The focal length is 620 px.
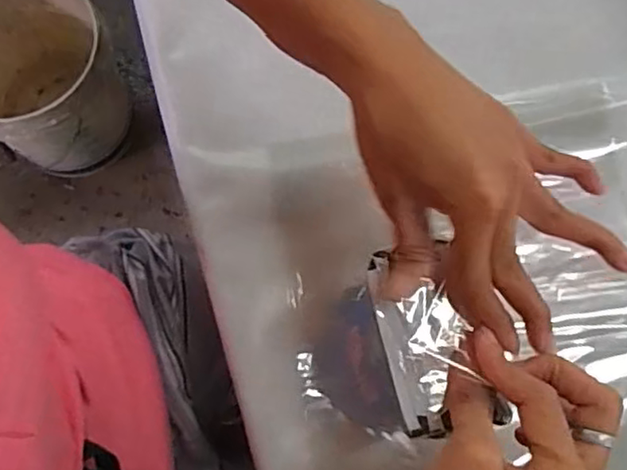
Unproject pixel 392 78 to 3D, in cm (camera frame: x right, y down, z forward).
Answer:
(3.4, -6.7, 26.9)

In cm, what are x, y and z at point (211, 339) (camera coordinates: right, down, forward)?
(-10.5, 10.7, 63.8)

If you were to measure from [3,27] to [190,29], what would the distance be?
0.899 metres

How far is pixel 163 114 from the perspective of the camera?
48.9cm

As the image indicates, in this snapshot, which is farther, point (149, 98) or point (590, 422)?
point (149, 98)

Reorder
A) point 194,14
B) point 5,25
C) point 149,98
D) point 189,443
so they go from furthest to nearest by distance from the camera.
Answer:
point 149,98 → point 5,25 → point 189,443 → point 194,14

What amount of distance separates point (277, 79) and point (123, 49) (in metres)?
1.097

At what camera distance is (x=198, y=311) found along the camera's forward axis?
0.644 metres

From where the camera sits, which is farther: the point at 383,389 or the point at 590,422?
the point at 383,389

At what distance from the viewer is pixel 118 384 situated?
0.462 metres

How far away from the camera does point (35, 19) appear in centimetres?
121.4

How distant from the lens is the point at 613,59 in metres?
0.490

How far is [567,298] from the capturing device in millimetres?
456

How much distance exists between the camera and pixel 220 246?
0.457m

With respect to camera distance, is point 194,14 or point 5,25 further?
point 5,25

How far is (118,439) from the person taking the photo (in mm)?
433

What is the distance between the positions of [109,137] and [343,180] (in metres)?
0.948

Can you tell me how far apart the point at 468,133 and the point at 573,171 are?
0.088m

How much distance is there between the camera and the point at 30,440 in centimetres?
30.0

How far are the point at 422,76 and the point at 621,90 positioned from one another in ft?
0.944

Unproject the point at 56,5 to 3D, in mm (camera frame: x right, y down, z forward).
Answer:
(-492, -438, 1177)

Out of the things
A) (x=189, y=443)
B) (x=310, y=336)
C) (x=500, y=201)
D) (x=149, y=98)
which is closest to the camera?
(x=500, y=201)

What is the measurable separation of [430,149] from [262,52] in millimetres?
252
